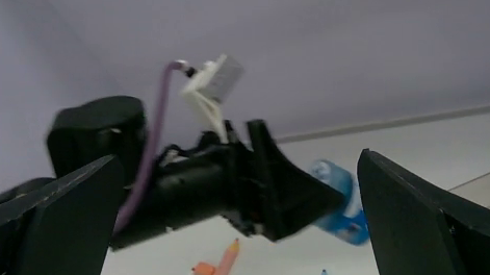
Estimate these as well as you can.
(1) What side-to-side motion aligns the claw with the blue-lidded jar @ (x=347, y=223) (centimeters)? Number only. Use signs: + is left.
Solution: -8.7
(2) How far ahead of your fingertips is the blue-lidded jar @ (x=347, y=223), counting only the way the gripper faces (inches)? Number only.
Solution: 2.8
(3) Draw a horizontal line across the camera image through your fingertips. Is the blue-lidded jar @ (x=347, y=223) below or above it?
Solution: below
